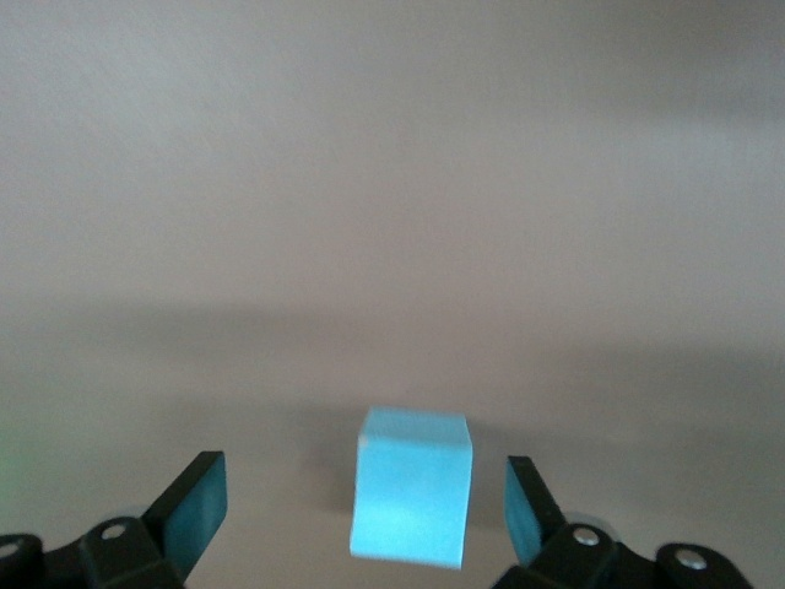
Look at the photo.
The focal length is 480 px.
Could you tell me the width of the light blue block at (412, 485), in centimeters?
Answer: 5.6 centimeters
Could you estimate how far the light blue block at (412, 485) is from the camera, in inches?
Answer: 9.2 inches
